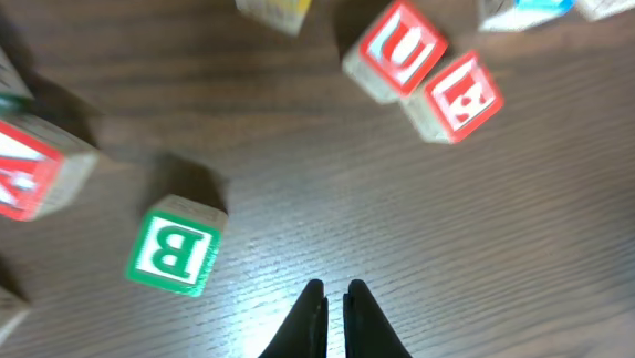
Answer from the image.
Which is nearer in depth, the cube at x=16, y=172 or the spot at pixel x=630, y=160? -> Looks like the cube at x=16, y=172.
